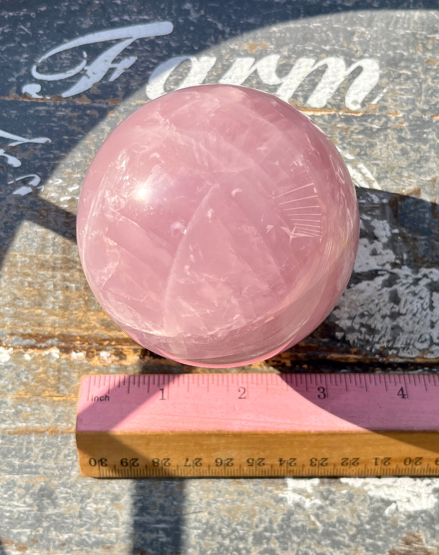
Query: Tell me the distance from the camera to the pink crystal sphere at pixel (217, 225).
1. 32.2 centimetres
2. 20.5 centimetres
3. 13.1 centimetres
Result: 2
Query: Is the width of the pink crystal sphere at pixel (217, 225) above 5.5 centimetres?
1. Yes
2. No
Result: 1
